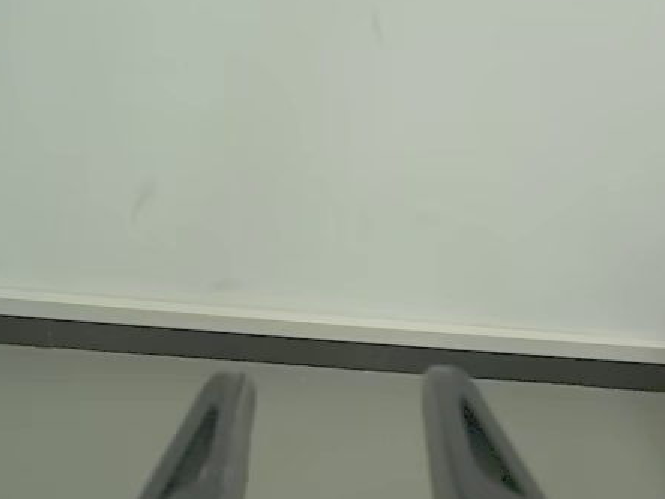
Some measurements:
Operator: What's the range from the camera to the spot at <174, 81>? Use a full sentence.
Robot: The spot at <174, 81> appears at a camera distance of 675 millimetres.
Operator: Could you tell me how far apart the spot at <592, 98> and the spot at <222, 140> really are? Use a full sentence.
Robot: Going straight from the spot at <592, 98> to the spot at <222, 140> covers 345 millimetres.
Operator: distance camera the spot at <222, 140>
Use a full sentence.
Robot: From the look of it, the spot at <222, 140> is 705 millimetres from the camera.
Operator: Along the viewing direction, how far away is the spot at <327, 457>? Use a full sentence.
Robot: The spot at <327, 457> lies at roughly 725 millimetres from the camera.
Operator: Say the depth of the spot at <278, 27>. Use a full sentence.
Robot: In camera coordinates, the spot at <278, 27> has a depth of 656 millimetres.
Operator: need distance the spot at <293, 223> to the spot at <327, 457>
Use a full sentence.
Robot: The 3D distance between the spot at <293, 223> and the spot at <327, 457> comes to 241 millimetres.
